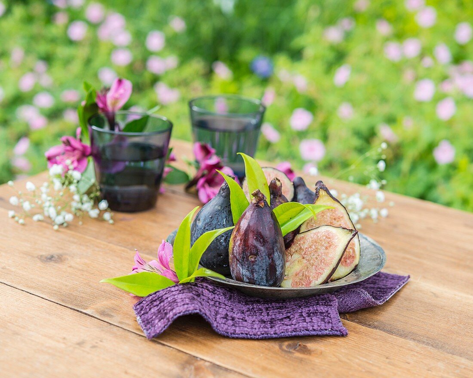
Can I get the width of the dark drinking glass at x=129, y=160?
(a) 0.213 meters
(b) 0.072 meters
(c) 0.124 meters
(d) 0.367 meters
b
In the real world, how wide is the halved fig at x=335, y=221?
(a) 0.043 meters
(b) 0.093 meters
a
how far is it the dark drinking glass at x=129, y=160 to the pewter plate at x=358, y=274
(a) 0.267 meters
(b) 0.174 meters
a
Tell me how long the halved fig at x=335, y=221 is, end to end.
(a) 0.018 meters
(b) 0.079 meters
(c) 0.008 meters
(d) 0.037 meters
b
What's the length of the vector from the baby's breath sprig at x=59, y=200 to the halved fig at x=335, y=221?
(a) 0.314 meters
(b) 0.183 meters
a
